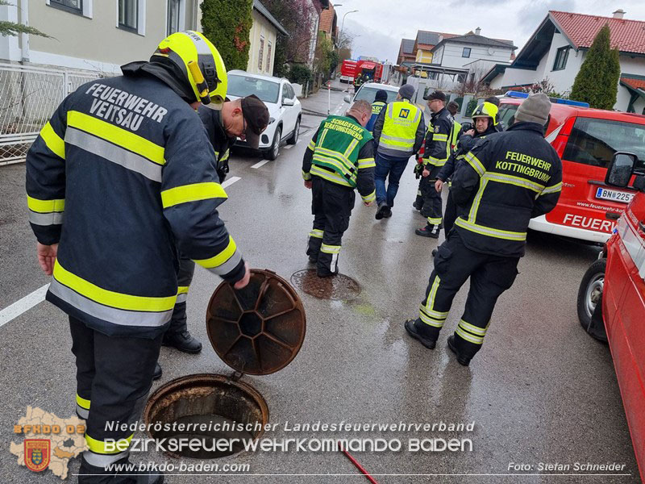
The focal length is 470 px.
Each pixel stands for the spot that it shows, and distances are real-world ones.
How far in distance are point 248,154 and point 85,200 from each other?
943cm

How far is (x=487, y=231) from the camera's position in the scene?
3.39 m

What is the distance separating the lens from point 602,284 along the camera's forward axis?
4.46 m

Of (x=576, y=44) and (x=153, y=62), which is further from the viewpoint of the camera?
(x=576, y=44)

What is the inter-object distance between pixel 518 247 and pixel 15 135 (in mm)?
7542

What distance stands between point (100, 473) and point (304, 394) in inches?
53.0

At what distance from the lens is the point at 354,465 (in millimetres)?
2562

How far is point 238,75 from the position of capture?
11406mm

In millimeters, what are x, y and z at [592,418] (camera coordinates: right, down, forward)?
(1880, 1224, 3277)

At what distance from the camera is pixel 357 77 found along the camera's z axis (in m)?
42.2

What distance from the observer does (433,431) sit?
9.59ft

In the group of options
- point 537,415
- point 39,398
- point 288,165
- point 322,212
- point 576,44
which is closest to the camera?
point 39,398

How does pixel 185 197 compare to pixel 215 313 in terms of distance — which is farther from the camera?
pixel 215 313

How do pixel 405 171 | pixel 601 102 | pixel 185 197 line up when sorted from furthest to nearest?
pixel 601 102 > pixel 405 171 > pixel 185 197

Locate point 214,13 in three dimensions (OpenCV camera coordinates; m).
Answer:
(-3.77, -7.95, 16.41)

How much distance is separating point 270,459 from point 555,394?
225 cm

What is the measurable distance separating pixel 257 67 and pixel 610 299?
24.1 meters

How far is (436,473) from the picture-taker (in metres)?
2.60

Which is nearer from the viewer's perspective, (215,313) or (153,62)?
(153,62)

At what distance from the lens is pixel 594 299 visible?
15.2 ft

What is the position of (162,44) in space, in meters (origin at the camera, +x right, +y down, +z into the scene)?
(-0.67, -0.83, 1.99)

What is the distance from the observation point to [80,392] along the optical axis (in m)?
2.24

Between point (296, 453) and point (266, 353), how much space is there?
60 cm
